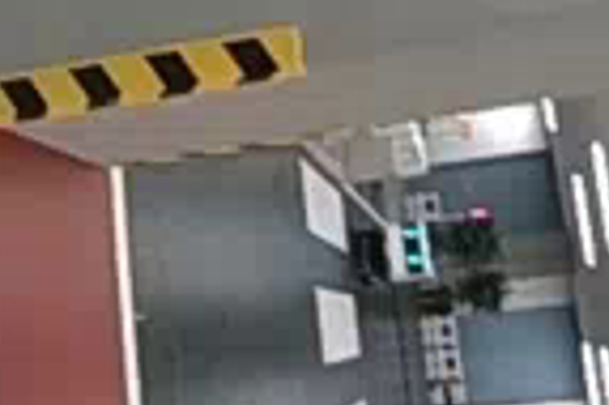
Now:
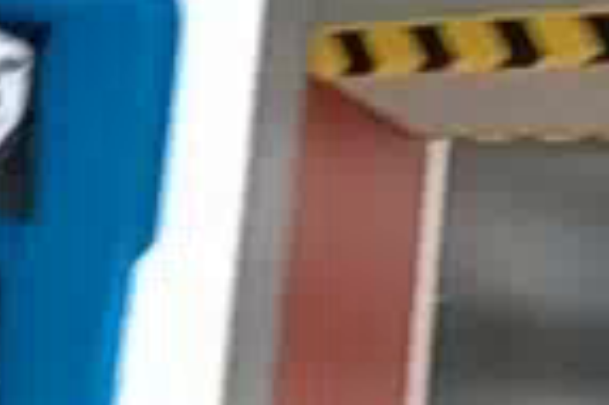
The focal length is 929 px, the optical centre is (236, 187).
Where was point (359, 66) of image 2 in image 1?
[32, 111]
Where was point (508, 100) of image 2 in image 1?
[172, 124]
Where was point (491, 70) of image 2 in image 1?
[154, 100]
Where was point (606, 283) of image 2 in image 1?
[288, 269]
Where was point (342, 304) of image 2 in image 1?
[51, 340]
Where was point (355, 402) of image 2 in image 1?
out of view
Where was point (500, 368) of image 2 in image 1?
[207, 368]
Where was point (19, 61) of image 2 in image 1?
out of view
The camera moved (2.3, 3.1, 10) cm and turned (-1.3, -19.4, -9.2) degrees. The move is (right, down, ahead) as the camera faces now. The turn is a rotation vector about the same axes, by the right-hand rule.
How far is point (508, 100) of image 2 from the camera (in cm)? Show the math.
In image 1: (172, 124)
Lens distortion: small
Corrected for the turn = (172, 124) rotated by (1.3, 19.4, 9.2) degrees = (505, 116)
Shift in y = 116 - 100 = 16 px
Pixels from centre = 116 - 187 = -71 px
Depth = (focal length * move down - pixels from centre * move ahead) / shift = (929 * 3.1 - (-71) * 10) / 16 = (2879.9 - (-710)) / 16 = 3589.9 / 16 = 224.4 cm
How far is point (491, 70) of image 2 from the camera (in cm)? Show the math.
In image 1: (154, 100)
Lens distortion: small
Corrected for the turn = (154, 100) rotated by (1.3, 19.4, 9.2) degrees = (490, 89)
Shift in y = 89 - 70 = 19 px
Pixels from centre = 89 - 187 = -98 px
Depth = (focal length * move down - pixels from centre * move ahead) / shift = (929 * 3.1 - (-98) * 10) / 19 = (2879.9 - (-980)) / 19 = 3859.9 / 19 = 203.2 cm
